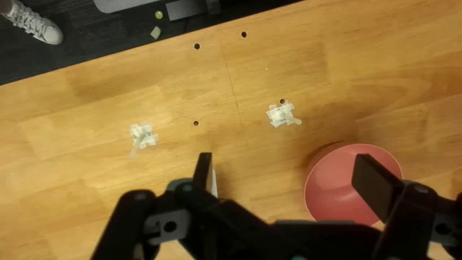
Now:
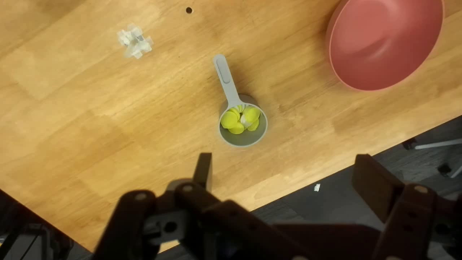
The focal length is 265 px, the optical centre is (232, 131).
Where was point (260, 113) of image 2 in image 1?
hidden
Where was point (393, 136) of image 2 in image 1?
out of view
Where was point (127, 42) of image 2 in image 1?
[137, 134]
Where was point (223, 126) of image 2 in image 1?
hidden
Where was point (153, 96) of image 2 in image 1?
[143, 182]
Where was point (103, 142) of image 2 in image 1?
[82, 210]
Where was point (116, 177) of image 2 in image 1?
[81, 246]
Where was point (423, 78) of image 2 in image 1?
hidden
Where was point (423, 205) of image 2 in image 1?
on the gripper
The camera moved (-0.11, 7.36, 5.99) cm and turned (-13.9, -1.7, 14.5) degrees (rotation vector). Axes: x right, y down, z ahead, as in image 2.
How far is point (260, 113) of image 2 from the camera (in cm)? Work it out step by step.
Same point in image 1: hidden, so can't triangulate
Estimated depth ≈ 48.7 cm
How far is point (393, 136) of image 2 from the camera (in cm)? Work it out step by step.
Same point in image 1: out of view, so can't triangulate
Estimated depth ≈ 57.7 cm
